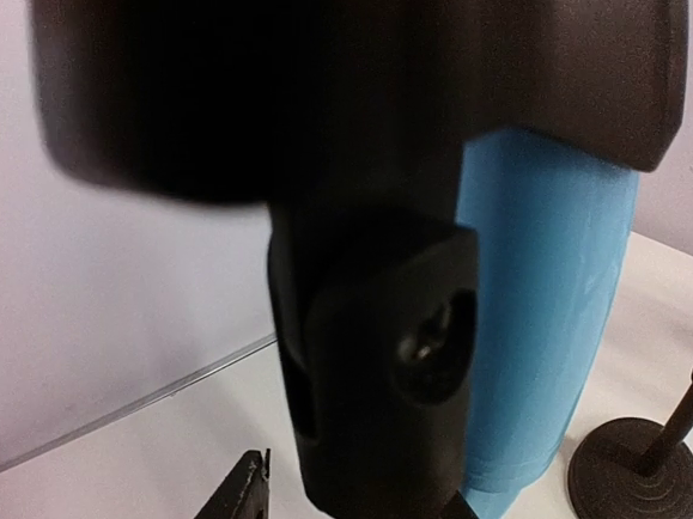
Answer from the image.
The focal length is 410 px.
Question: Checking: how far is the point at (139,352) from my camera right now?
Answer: around 0.337 meters

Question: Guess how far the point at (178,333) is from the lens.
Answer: around 0.359 meters

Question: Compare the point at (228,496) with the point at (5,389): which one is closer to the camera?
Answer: the point at (228,496)

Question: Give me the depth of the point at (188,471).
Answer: around 0.266 meters

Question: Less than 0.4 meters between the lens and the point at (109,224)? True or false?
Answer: true

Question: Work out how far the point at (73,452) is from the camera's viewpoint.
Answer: around 0.274 meters

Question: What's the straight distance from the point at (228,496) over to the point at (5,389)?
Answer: around 0.338 meters

